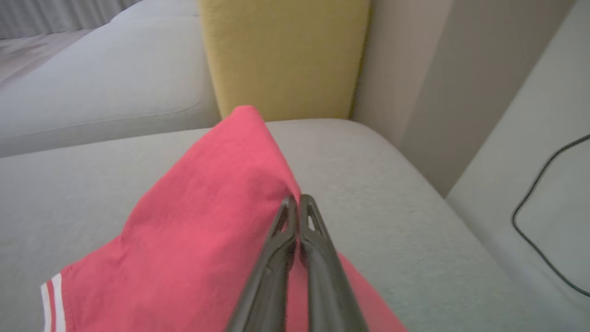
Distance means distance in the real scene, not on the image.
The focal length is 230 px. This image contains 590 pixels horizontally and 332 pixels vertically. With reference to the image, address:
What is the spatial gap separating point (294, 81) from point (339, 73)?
3.89 inches

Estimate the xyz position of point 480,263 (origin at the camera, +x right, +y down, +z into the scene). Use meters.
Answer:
(0.177, 0.075, 0.211)

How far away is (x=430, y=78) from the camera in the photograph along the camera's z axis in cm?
36.1

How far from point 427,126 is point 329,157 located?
9.36 inches

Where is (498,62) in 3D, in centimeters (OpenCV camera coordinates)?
(35.1, -21.1, 37.5)

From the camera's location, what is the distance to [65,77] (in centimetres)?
54.3

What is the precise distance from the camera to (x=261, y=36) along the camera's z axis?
0.39 m

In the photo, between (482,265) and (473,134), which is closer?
(482,265)

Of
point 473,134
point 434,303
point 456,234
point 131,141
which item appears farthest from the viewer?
point 473,134

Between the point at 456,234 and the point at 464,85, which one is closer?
the point at 456,234

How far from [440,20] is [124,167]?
0.48 meters

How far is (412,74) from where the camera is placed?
38.1 cm

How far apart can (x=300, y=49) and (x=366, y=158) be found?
0.799 ft

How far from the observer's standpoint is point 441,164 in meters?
0.52

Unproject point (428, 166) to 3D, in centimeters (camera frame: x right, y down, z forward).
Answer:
(30.3, -4.1, 51.1)

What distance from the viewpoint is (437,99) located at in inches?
15.56

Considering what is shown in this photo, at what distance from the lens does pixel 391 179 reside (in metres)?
0.31

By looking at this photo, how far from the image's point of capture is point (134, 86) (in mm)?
527

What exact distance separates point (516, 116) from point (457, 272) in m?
0.43

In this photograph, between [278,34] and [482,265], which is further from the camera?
[278,34]

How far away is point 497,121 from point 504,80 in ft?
0.34

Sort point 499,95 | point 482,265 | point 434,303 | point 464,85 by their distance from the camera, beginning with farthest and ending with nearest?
1. point 499,95
2. point 464,85
3. point 482,265
4. point 434,303

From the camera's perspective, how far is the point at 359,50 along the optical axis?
17.92 inches
